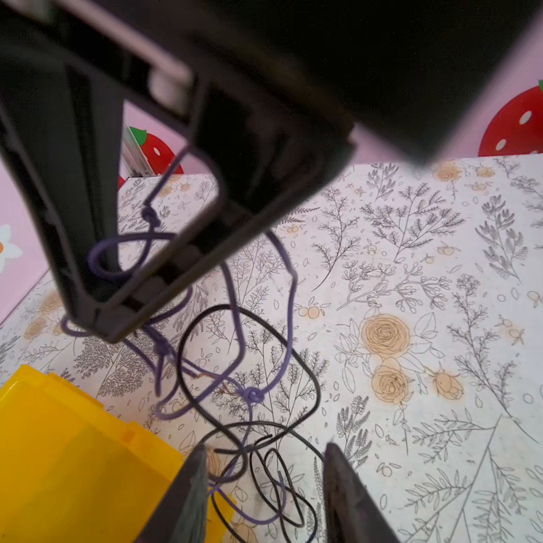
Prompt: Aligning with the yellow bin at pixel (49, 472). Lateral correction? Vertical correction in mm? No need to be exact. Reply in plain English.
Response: To line the gripper up with the yellow bin, it should move 177 millimeters to the left and 150 millimeters down.

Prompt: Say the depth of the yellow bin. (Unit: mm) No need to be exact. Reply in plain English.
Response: Seen from the camera, the yellow bin lies at a depth of 244 millimeters.

